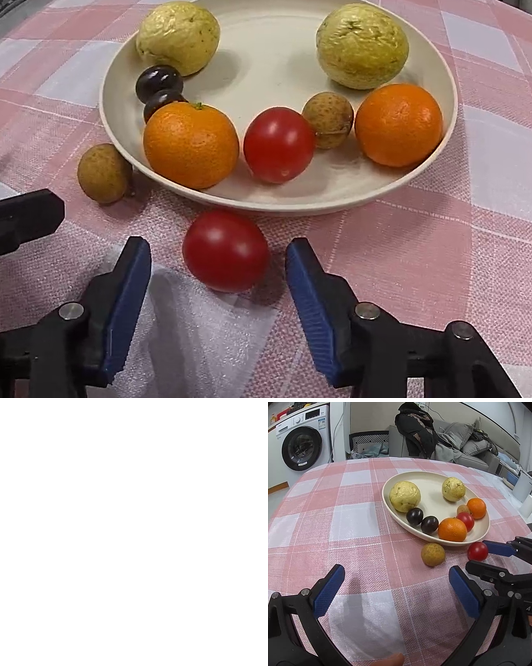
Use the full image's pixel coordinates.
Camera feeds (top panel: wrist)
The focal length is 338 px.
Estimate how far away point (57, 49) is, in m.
0.28
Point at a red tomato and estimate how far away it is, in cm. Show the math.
Position in the image: (226, 251)
Edge pixels: (186, 232), (266, 272)
Apparent span = sqrt((266 - 186)**2 + (272 - 232)**2) = 89 px
Actual span ~ 3.1 cm
Distance = focal length * actual span / apparent span = 338 * 3.1 / 89 = 11.8 cm
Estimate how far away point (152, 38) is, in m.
0.18
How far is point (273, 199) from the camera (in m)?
0.14
